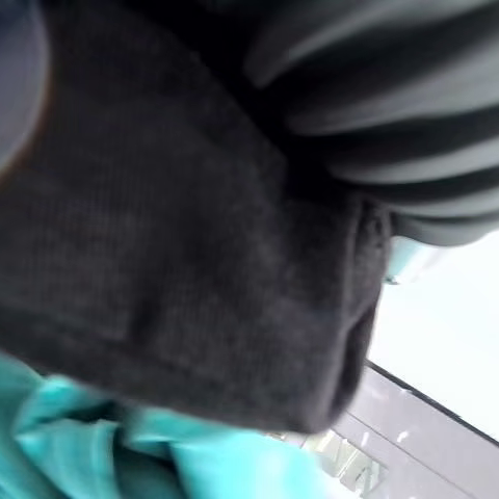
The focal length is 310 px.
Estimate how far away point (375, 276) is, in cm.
7.8
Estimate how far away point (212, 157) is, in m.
0.07
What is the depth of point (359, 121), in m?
0.06
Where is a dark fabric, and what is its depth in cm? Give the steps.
Pixel: (150, 255)
Opposite edges: (90, 383), (213, 78)
Span in the image = sqrt((213 - 90)**2 + (383 - 78)**2) = 329 px
True span ~ 7.0 cm
Distance from the camera = focal length * true span / span in the image = 310 * 7.0 / 329 = 6.6 cm
